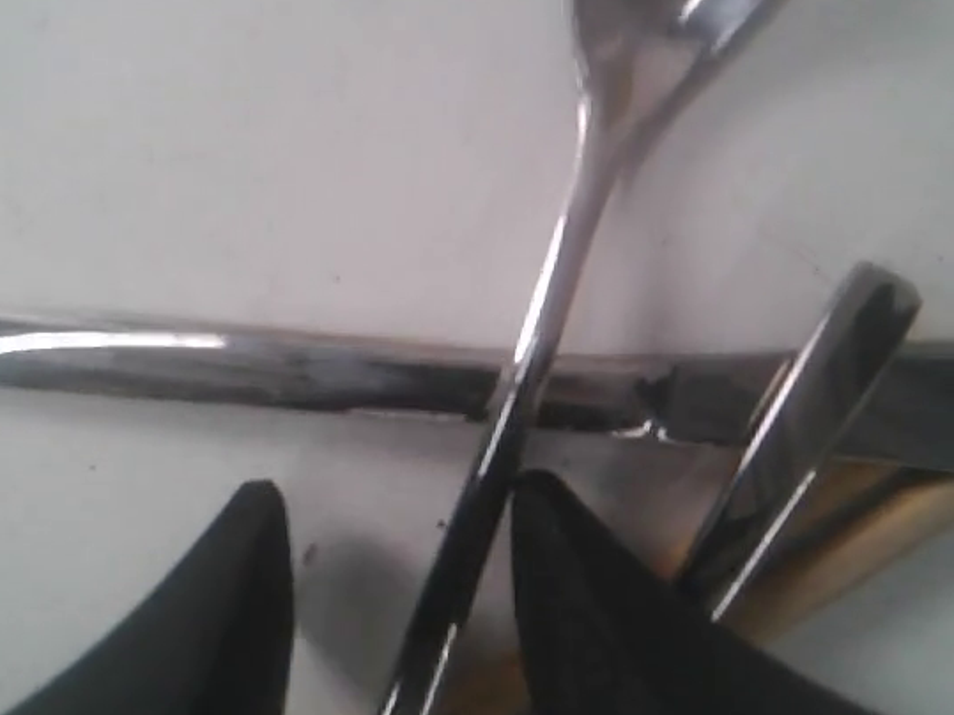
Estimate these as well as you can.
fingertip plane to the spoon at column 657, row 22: 33mm
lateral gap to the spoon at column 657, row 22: Right: 37mm
